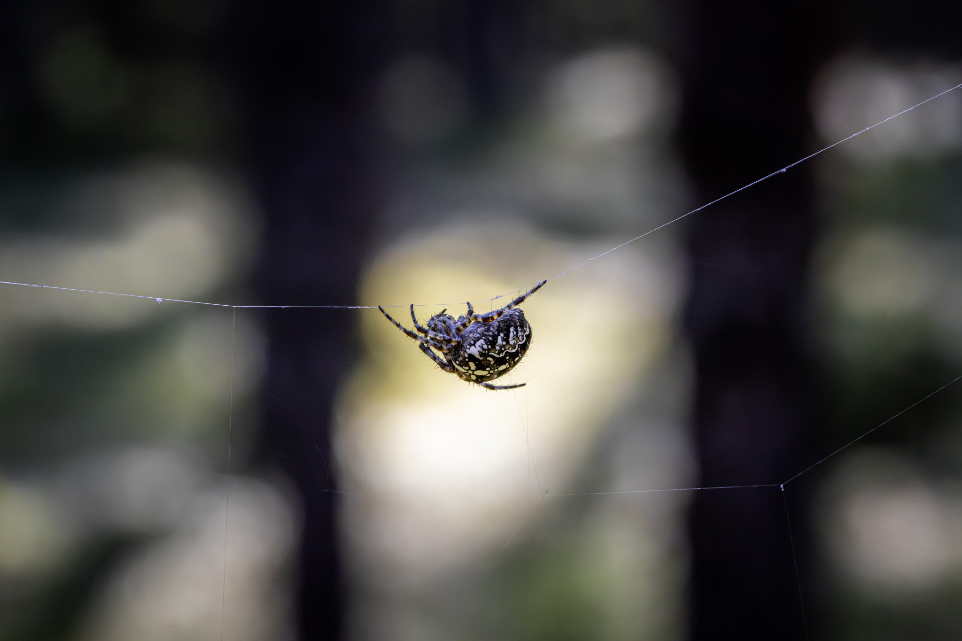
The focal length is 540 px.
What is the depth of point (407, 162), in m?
0.100
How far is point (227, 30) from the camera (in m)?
0.094
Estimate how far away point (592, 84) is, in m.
0.100
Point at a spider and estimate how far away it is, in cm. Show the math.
Pixel: (475, 340)
Opposite edges: (398, 328), (529, 340)
Size in pixels = √((529 - 398)² + (340 - 328)²) = 132 px
Physical size ≈ 2.0 cm
Distance = focal length · physical size / size in pixels = 540 · 2.0 / 132 = 8.2 cm
